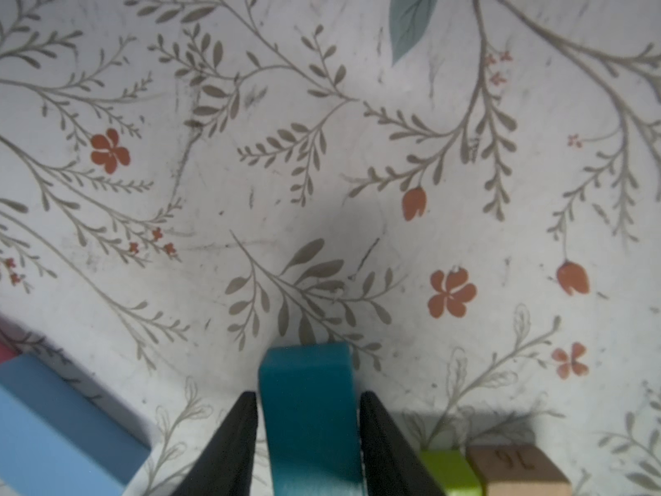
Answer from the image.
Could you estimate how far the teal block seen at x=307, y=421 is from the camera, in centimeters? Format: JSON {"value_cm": 8.3}
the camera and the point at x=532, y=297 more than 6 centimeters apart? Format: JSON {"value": true}
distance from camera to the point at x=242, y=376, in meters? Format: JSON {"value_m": 0.100}
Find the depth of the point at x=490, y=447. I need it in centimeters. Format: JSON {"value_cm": 10.3}
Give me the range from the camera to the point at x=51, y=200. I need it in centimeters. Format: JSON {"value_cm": 9.3}
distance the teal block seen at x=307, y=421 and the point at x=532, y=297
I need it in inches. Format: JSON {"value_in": 3.3}
